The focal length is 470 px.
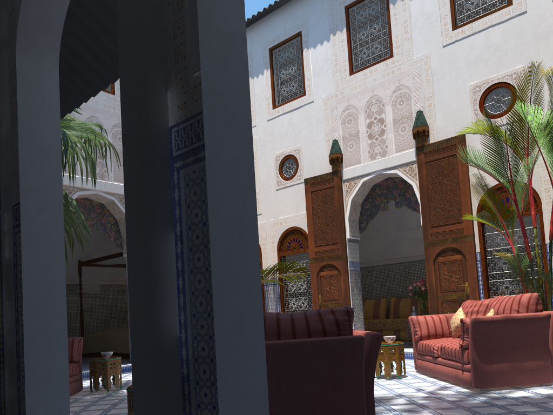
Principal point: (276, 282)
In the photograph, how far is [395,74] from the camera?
19.4 feet

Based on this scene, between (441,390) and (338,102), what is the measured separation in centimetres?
436

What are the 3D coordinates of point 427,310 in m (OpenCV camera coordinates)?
(2.12, 0.39, 6.62)

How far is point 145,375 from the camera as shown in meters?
1.18

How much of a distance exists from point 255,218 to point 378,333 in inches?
47.6

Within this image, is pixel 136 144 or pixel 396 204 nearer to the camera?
pixel 136 144

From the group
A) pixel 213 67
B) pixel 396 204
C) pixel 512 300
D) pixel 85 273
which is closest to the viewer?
pixel 213 67

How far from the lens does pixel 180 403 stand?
1.26m

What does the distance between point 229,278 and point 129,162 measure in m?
0.45

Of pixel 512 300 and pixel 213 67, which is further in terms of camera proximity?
pixel 512 300

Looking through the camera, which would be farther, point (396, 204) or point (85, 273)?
point (85, 273)

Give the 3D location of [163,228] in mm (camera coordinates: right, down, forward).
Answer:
(-303, -143, 1266)

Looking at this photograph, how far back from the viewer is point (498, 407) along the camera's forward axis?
9.58 ft

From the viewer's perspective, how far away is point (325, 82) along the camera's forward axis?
21.7ft

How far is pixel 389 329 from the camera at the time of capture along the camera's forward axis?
7.73 meters

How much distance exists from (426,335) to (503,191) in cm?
190

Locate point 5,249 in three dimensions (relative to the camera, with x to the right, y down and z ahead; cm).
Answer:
(-122, -15, 213)

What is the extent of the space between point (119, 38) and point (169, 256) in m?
0.57

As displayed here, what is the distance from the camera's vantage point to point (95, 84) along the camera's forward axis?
9.75ft

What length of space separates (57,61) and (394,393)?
3012 mm

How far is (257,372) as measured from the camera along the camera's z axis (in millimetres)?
1043

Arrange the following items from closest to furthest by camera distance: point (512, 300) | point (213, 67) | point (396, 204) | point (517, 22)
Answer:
1. point (213, 67)
2. point (512, 300)
3. point (517, 22)
4. point (396, 204)

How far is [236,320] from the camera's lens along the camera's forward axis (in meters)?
1.01
